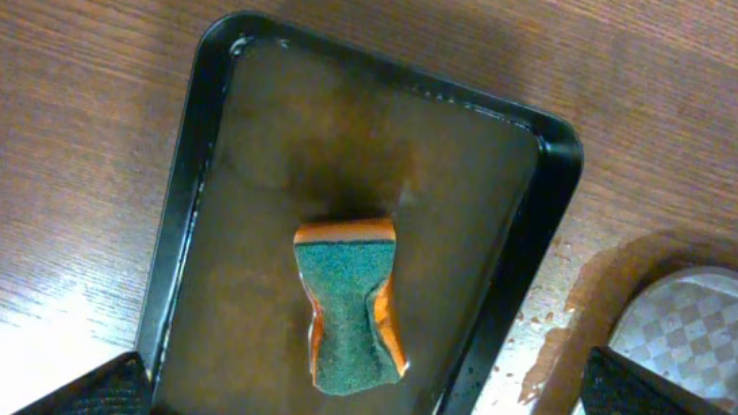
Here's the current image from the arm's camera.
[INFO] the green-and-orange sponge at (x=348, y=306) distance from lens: 9.3 inches
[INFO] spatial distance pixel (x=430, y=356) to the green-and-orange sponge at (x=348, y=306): 3.0 inches
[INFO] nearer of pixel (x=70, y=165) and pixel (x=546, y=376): pixel (x=70, y=165)
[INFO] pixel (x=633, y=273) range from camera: 10.7 inches
